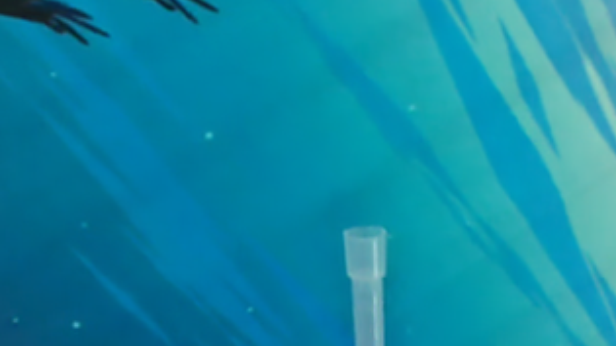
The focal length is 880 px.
Looking at this photo, what's the depth of the surface at 603,141? -> 32.6 centimeters
What distance separates the surface at 192,32 from the camera? -> 29.9 centimeters
Looking at this photo, what's the depth of the surface at 556,214? -> 32.9 centimeters
What's the depth of the surface at 40,286 in this frame? -> 31.0 centimeters
